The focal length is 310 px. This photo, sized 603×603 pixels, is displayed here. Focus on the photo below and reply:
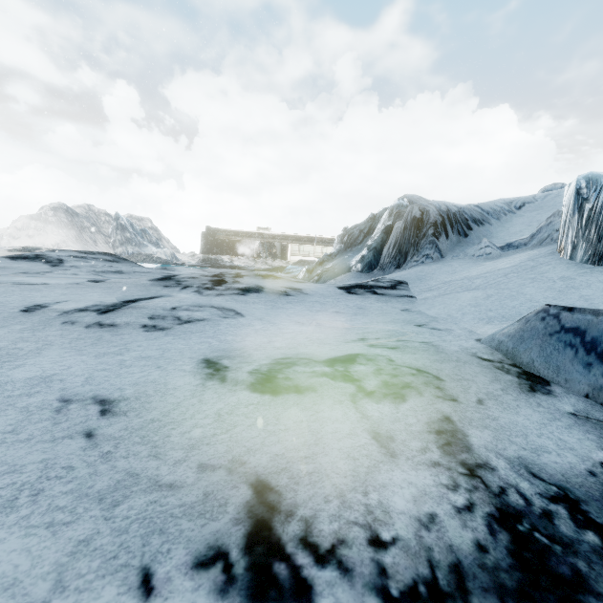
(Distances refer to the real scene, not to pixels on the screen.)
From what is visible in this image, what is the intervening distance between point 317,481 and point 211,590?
41 centimetres

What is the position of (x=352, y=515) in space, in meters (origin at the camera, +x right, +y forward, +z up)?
(0.15, 0.90, -0.63)

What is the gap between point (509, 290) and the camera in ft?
15.8

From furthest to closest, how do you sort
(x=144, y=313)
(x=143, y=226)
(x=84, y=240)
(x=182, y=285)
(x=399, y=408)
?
(x=143, y=226) > (x=84, y=240) > (x=182, y=285) > (x=144, y=313) > (x=399, y=408)

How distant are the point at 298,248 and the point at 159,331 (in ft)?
151

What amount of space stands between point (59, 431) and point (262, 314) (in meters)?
2.71

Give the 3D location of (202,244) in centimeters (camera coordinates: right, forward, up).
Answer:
(-1576, 4831, 910)

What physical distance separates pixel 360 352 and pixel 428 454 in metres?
1.13

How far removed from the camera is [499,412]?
1.64 meters

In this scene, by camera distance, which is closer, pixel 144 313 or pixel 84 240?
pixel 144 313

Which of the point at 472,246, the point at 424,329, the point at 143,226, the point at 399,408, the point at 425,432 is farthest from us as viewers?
the point at 143,226

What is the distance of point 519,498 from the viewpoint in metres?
1.06

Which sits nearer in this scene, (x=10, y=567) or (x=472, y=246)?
(x=10, y=567)

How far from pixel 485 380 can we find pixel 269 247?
181 feet

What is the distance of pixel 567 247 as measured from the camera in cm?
563

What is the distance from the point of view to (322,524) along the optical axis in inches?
34.1

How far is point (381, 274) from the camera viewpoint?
37.1 feet

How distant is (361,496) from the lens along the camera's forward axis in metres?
0.97

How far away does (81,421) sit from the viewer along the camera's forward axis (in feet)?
4.40

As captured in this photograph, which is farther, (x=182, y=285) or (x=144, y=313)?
(x=182, y=285)

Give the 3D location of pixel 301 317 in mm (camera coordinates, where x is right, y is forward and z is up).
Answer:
(-1, 4017, -212)

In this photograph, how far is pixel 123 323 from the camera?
116 inches

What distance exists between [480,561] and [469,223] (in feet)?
38.2
